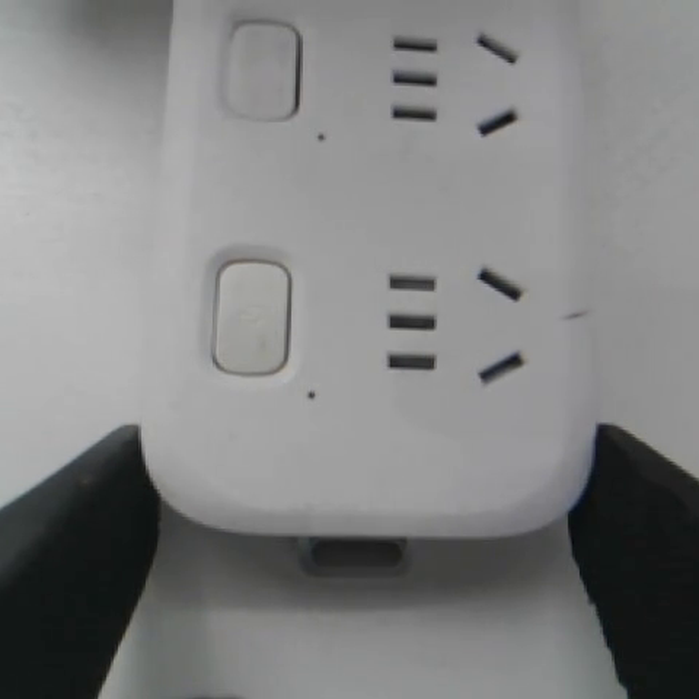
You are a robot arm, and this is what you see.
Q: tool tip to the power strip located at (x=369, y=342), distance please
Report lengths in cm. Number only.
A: 3.0
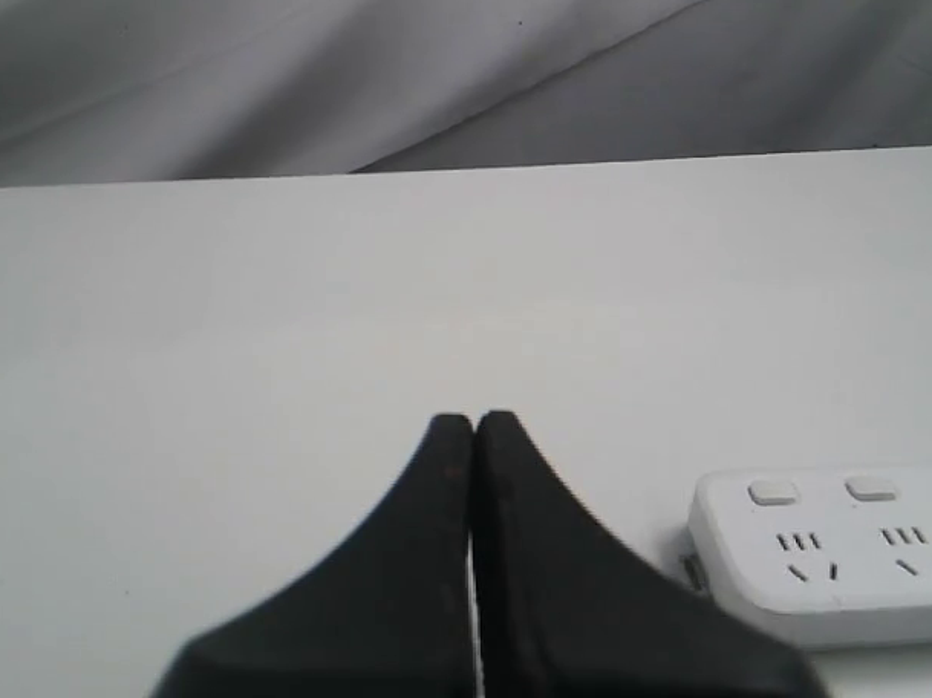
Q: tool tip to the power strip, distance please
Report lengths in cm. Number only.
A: 23.2
